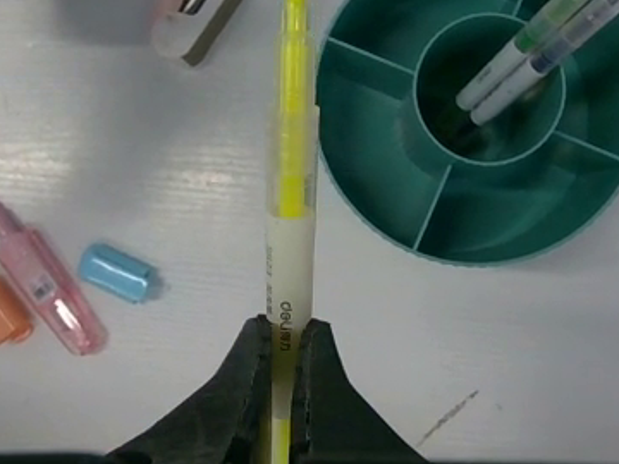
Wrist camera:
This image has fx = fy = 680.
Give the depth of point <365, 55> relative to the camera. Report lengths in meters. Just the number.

0.30

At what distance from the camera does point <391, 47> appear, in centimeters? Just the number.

37

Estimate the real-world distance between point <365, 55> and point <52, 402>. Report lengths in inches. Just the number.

11

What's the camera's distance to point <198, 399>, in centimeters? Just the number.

10

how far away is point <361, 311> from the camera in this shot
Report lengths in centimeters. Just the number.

40

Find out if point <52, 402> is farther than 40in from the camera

nope

